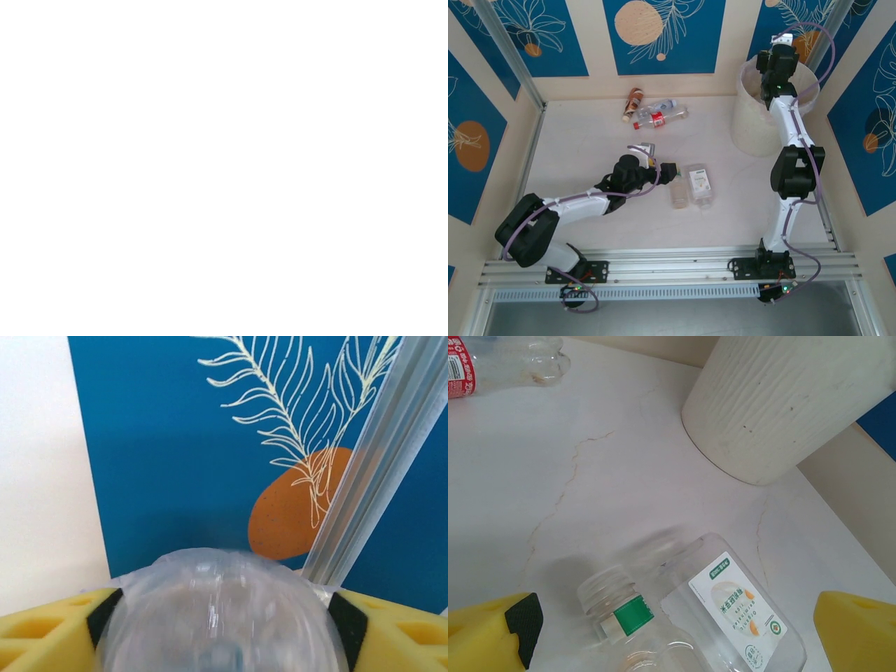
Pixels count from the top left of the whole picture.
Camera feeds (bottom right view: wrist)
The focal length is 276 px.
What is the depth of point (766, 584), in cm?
33.8
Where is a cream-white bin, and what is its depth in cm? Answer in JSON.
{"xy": [784, 399], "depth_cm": 33.4}
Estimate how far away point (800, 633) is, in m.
0.315
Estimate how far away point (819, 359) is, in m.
0.295
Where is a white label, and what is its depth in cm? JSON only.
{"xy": [735, 608], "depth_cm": 22.9}
